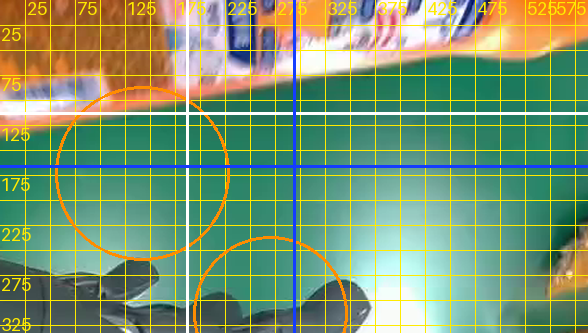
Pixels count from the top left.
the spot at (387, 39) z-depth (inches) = 7
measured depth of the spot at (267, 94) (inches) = 10
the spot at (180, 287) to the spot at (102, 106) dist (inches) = 10
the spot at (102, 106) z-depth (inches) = 7
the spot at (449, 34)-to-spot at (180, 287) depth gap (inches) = 9
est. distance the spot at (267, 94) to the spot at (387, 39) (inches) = 4
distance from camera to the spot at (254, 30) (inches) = 6
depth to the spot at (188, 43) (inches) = 6
